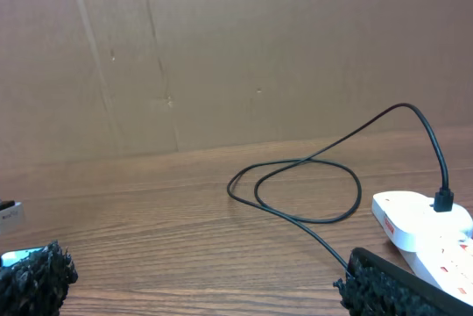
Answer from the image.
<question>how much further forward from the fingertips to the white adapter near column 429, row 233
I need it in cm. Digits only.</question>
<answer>14</answer>
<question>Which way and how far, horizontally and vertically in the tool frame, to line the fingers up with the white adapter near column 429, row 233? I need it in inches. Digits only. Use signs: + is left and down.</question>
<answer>[-8, 4]</answer>
